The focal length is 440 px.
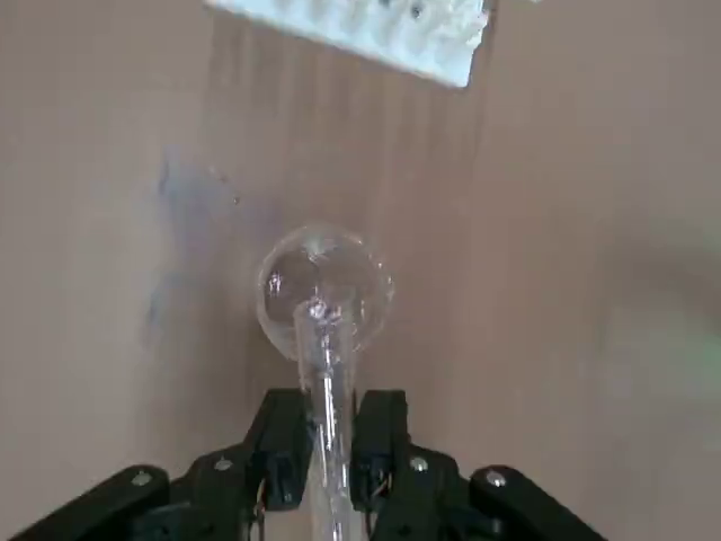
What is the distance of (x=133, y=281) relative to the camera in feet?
0.99

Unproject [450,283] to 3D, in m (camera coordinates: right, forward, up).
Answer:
(0.075, 0.378, -0.007)

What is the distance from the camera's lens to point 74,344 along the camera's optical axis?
0.954 ft

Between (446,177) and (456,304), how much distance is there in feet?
0.36

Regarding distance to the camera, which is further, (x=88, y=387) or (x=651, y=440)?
(x=651, y=440)

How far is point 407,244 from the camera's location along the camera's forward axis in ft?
1.20

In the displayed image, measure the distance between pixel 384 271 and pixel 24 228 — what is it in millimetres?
252

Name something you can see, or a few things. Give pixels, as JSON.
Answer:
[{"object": "test tube", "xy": [323, 378]}]

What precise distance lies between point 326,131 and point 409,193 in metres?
0.08

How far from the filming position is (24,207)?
281 millimetres

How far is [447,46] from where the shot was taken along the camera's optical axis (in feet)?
1.21

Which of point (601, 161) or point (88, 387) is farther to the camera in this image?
point (601, 161)

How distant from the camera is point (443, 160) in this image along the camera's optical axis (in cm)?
37.5

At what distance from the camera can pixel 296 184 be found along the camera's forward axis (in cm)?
33.6

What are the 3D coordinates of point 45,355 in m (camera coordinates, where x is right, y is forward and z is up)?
(-0.210, 0.285, -0.053)

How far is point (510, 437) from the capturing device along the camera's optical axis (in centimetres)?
40.0

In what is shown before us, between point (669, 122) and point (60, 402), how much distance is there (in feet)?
1.99

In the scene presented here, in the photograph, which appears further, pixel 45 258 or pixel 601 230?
pixel 601 230
